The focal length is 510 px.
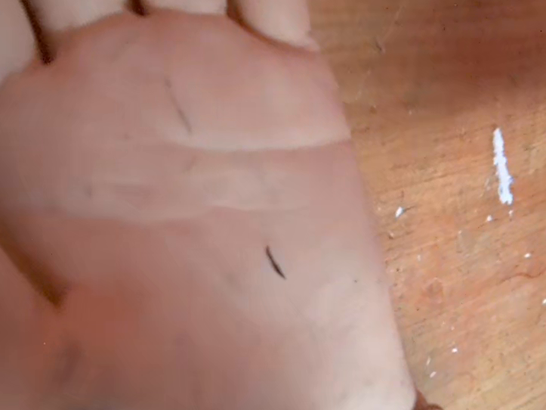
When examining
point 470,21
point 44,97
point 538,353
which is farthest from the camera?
point 538,353

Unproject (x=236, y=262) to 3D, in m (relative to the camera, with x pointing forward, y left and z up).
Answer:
(0.096, 0.007, -0.011)

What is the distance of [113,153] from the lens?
0.088 metres

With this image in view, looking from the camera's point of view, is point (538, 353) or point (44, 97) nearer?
point (44, 97)

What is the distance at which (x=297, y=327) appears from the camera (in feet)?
0.332

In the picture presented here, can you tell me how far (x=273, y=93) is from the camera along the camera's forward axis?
0.102 meters

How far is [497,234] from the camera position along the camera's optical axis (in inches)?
7.33

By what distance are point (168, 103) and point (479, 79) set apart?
0.381 feet

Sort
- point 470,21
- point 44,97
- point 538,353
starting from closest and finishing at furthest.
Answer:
point 44,97 < point 470,21 < point 538,353

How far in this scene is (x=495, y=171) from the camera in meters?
0.180

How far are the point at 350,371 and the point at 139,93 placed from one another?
6.8cm

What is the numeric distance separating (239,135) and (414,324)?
0.104 meters

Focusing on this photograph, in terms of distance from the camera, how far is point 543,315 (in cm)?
21.2

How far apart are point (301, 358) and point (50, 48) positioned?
7.0 cm

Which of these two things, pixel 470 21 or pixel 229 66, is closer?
pixel 229 66

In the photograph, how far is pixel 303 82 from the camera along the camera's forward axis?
10.6cm

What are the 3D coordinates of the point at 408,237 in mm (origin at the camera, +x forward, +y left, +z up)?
(162, -44, -11)

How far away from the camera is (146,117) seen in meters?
0.091

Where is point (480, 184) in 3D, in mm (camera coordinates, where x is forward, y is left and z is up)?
(177, -73, 6)

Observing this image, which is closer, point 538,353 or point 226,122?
point 226,122

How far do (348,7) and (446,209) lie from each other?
69 mm

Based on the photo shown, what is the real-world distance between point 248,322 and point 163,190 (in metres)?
0.028

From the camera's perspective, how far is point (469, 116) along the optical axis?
169 millimetres
